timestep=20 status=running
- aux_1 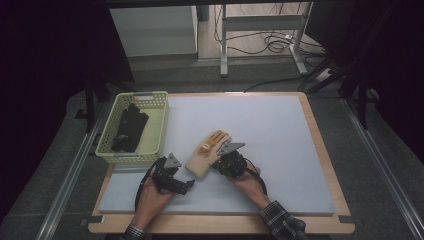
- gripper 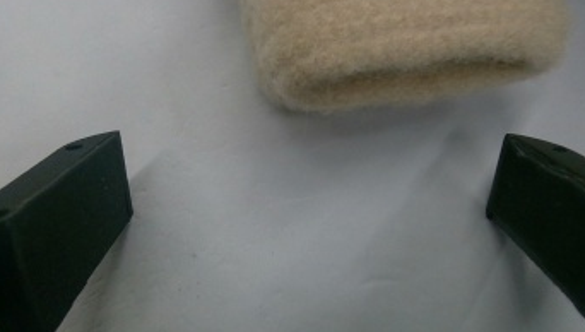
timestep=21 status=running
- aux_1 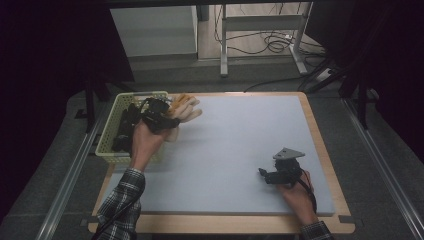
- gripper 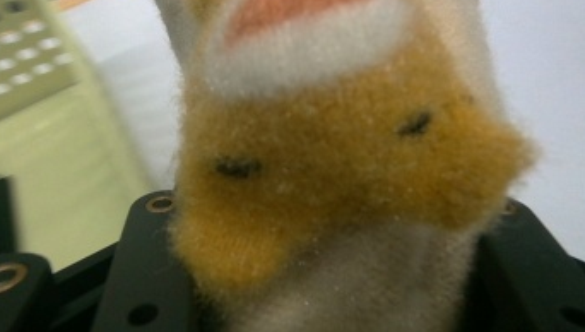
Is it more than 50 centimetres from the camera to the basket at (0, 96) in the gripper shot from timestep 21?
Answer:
no
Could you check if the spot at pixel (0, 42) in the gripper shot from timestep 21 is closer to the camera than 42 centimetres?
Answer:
yes
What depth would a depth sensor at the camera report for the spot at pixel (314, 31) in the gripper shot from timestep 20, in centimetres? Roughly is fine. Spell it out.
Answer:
eight centimetres
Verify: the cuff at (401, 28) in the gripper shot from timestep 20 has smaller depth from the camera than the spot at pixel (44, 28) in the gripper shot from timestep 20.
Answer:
yes
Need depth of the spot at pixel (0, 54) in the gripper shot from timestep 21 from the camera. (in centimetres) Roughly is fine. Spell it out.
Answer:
twenty-two centimetres
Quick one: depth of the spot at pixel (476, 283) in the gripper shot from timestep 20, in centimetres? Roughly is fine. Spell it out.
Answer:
nine centimetres
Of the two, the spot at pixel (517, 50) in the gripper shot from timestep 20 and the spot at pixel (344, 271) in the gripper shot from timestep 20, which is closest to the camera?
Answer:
the spot at pixel (517, 50) in the gripper shot from timestep 20
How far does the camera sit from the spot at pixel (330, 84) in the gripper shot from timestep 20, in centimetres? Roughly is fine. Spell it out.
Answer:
eight centimetres
